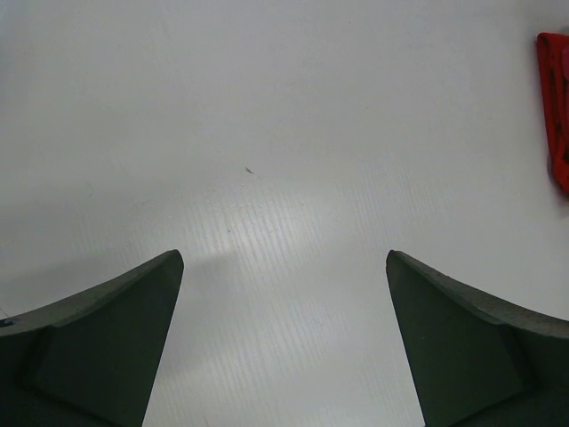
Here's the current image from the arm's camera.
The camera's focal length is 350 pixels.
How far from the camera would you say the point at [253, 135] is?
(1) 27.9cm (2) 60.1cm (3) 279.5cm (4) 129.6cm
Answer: 1
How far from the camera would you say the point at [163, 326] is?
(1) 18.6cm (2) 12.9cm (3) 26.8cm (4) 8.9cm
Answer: 2
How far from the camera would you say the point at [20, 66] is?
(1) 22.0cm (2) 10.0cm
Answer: 1
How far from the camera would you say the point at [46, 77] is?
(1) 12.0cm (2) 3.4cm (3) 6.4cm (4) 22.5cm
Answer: 4
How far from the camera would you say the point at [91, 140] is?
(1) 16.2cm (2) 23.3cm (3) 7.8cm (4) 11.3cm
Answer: 2
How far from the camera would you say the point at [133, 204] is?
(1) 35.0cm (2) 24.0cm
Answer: 2
